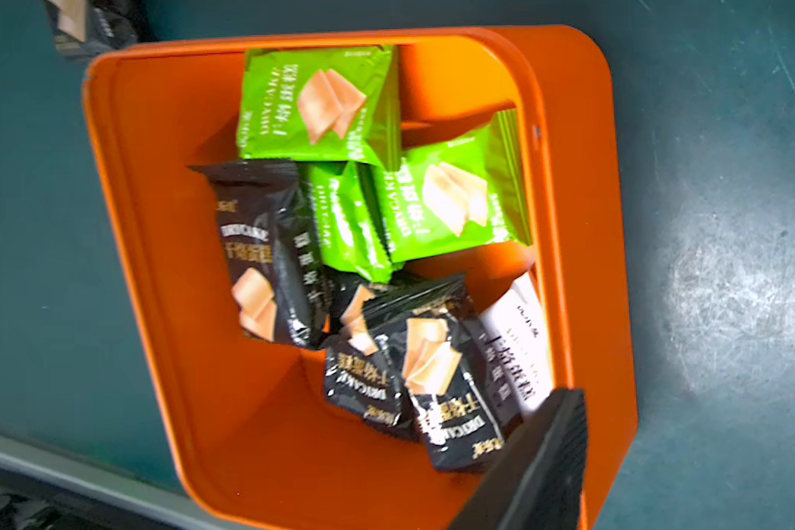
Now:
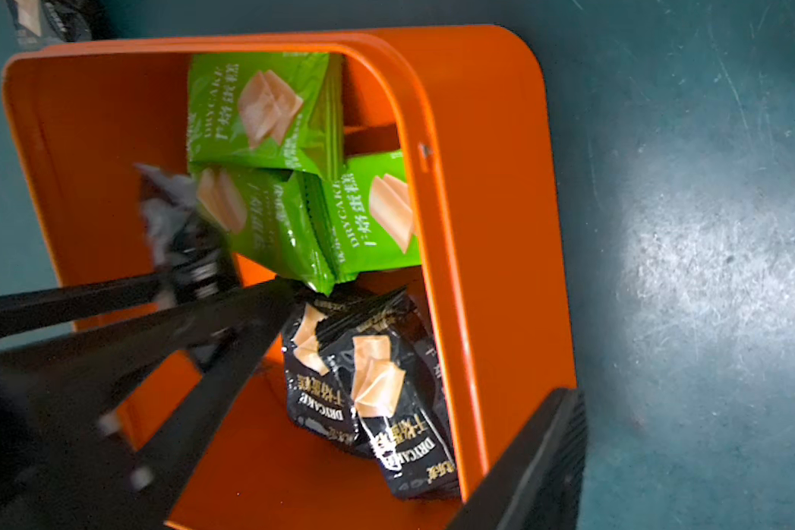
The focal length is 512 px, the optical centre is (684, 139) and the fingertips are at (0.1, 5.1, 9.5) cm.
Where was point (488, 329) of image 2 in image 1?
[574, 298]
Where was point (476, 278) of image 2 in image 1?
[567, 250]
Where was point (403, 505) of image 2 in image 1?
[445, 477]
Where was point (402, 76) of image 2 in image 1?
[517, 64]
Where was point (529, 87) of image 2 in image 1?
[601, 81]
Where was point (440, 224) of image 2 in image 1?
[545, 198]
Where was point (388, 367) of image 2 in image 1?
[443, 348]
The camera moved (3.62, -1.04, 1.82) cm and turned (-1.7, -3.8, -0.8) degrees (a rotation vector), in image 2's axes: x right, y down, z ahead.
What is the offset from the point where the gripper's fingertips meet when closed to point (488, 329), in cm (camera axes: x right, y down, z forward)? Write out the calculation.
In image 1: (574, 298)
Lens distortion: small
With the camera's turn undone = (574, 298) rotated by (1.7, 3.8, 0.8) degrees = (608, 278)
Parallax in x = 608 - 488 = 120 px
Pixels from centre = 608 - 684 = -76 px
Depth = (focal length * move right - pixels from centre * move ahead) / parallax = (512 * 3.62 - (-76) * 1.82) / 120 = (1853.44 - (-138.32)) / 120 = 1991.76 / 120 = 16.6 cm
Right of the camera ~ -6.4 cm
Down from the camera ~ 5.8 cm
Offset = (right, down, depth) - fingertips = (-6.4, 5.8, 16.6) - (0.1, 5.1, 9.5) = (-6.5, 0.7, 7.1) cm
If I closed now, would that point be between the fingertips? no
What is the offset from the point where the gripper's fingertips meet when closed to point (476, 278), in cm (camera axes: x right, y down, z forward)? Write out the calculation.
In image 1: (567, 250)
Lens distortion: small
With the camera's turn undone = (567, 250) rotated by (1.7, 3.8, 0.8) degrees = (601, 231)
Parallax in x = 601 - 476 = 125 px
Pixels from centre = 601 - 684 = -83 px
Depth = (focal length * move right - pixels from centre * move ahead) / parallax = (512 * 3.62 - (-83) * 1.82) / 125 = (1853.44 - (-151.06)) / 125 = 2004.5 / 125 = 16.0 cm
Right of the camera ~ -6.5 cm
Down from the camera ~ 4.1 cm
Offset = (right, down, depth) - fingertips = (-6.5, 4.1, 16.0) - (0.1, 5.1, 9.5) = (-6.6, -1.0, 6.5) cm
If I closed now, would that point be between the fingertips? no
